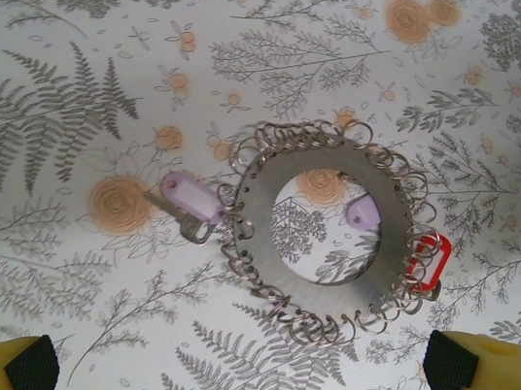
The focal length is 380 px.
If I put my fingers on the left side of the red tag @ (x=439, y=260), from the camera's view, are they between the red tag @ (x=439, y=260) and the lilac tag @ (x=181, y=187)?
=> yes
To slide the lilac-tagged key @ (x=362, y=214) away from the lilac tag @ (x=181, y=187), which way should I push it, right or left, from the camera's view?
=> right
